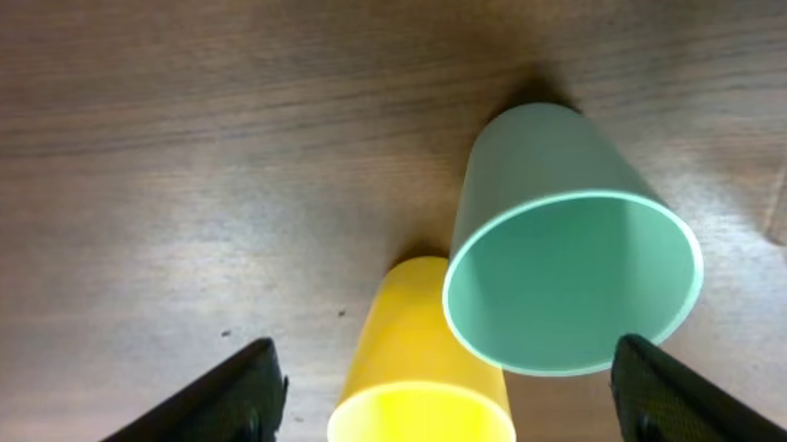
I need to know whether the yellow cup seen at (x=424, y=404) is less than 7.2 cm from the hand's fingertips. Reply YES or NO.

NO

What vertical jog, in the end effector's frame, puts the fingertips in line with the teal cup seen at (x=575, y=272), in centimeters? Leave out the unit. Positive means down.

3.9

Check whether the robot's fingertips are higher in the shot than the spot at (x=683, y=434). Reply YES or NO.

YES

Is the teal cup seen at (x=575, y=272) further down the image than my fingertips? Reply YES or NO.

NO

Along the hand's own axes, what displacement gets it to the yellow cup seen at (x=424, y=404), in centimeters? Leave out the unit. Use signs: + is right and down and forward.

(-1.4, 12.7, 9.5)

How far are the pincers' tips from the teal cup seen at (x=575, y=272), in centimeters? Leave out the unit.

10.5

